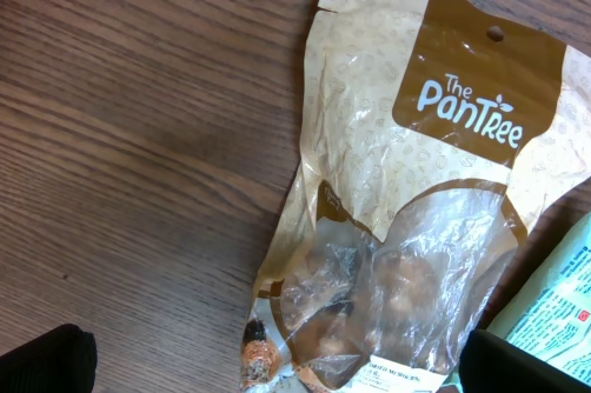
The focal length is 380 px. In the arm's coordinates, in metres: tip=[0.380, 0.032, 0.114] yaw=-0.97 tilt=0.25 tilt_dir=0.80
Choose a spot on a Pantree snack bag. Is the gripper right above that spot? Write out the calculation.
Pantree snack bag: pixel (464, 111)
Spot straight below the gripper: (280, 229)
Gap right in the image ≈ 0.076 m
Gap up in the image ≈ 0.062 m
Image right, in the arm's axes = (cos(yaw), sin(yaw)) = (cos(-0.97), sin(-0.97)) = (0.565, -0.825)
Image up, in the arm's axes = (-sin(yaw), cos(yaw)) = (0.825, 0.565)
Move = gap right * image right + gap up * image up = 0.076 * (0.565, -0.825) + 0.062 * (0.825, 0.565) = (0.094, -0.028) m
New position = tip + move = (0.380, 0.032) + (0.094, -0.028) = (0.474, 0.004) m
Length of the move = sqrt(0.094^2 + (-0.028)^2) = 0.098 m
Lined up (within 0.02 m)? 0.098 >= 0.02, so no
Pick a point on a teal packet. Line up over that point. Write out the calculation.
Teal packet: pixel (571, 319)
Spot straight below the gripper: (280, 229)
Gap right in the image ≈ 0.145 m
Gap up in the image ≈ -0.036 m
Image right, in the arm's axes = (cos(yaw), sin(yaw)) = (cos(-0.97), sin(-0.97)) = (0.565, -0.825)
Image up, in the arm's axes = (-sin(yaw), cos(yaw)) = (0.825, 0.565)
Move = gap right * image right + gap up * image up = 0.145 * (0.565, -0.825) + (-0.036) * (0.825, 0.565) = (0.052, -0.140) m
New position = tip + move = (0.380, 0.032) + (0.052, -0.140) = (0.432, -0.108) m
Length of the move = sqrt(0.052^2 + (-0.140)^2) = 0.149 m
Lined up to begin with (within 0.02 m)? 0.149 >= 0.02, so no
